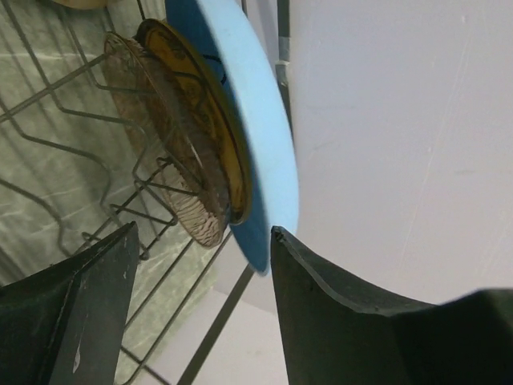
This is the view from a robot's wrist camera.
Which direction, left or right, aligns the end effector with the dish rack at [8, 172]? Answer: Left
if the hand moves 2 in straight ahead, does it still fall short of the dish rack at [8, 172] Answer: Yes
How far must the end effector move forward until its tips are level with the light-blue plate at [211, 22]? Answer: 65 mm
